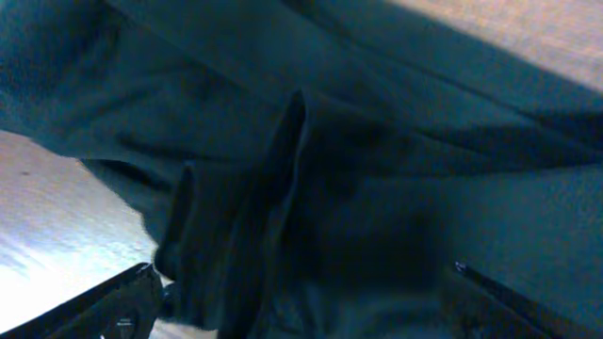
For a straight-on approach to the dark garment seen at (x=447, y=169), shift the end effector 3.2 inches to the right and 0.0 inches up.
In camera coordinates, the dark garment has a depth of 6.5 inches.
